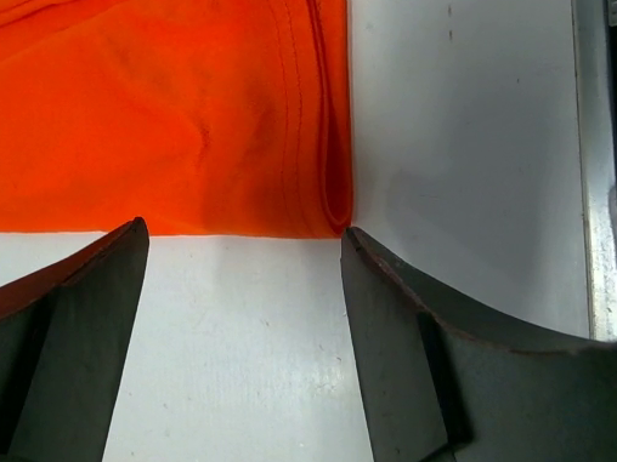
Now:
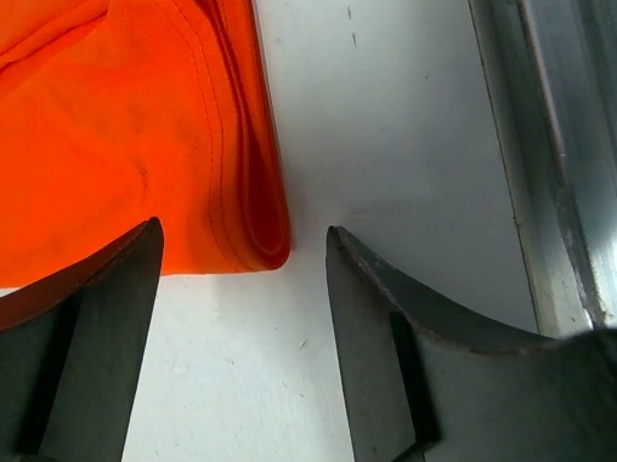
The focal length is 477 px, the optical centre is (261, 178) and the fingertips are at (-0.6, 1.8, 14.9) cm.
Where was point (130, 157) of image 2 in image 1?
[191, 115]
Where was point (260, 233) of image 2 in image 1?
[332, 204]
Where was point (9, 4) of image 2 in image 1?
out of view
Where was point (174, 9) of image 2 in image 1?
out of view
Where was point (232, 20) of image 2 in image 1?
out of view
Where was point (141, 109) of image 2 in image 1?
[211, 70]
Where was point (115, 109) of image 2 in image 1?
[180, 67]
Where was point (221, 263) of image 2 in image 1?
[282, 227]
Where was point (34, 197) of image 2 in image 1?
[62, 143]
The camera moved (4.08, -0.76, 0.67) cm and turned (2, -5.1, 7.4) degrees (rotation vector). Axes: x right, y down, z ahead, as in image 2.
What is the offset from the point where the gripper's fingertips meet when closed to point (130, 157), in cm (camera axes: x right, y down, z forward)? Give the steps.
Same point in image 1: (191, 115)
Lens distortion: small
Corrected for the turn = (191, 115) rotated by (-2, 5.1, -7.4) degrees = (228, 139)
Shift in x = 228 - 130 = 98 px
Pixels from centre = 228 - 261 = -33 px
Depth = (focal length · move right - pixels from centre · move ahead) / shift = (477 · 4.08 - (-33) · 0.67) / 98 = (1946.16 - (-22.11)) / 98 = 1968.27 / 98 = 20.1 cm
Right of the camera = (x - centre x) · depth / focal length = (130 - 261) · 20.1 / 477 = -5.5 cm
Down from the camera = (y - centre y) · depth / focal length = (157 - 178) · 20.1 / 477 = -0.9 cm
Offset = (right, down, depth) - fingertips = (-5.5, -0.9, 20.1) - (-0.6, 1.8, 14.9) = (-4.9, -2.7, 5.2) cm
Would the fingertips close on that exact spot? no
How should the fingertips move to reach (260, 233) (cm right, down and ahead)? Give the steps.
Same point in image 1: (332, 204)
Lens distortion: small
Corrected for the turn = (332, 204) rotated by (-2, 5.1, -7.4) degrees = (380, 209)
Shift in x = 380 - 260 = 120 px
Pixels from centre = 380 - 261 = 119 px
Depth = (focal length · move right - pixels from centre · move ahead) / shift = (477 · 4.08 - 119 · 0.67) / 120 = (1946.16 - 79.73) / 120 = 1866.43 / 120 = 15.6 cm
Right of the camera = (x - centre x) · depth / focal length = (260 - 261) · 15.6 / 477 = 0.0 cm
Down from the camera = (y - centre y) · depth / focal length = (233 - 178) · 15.6 / 477 = 1.8 cm
Offset = (right, down, depth) - fingertips = (0.0, 1.8, 15.6) - (-0.6, 1.8, 14.9) = (0.6, 0.0, 0.7) cm
Would the fingertips close on that exact spot? yes
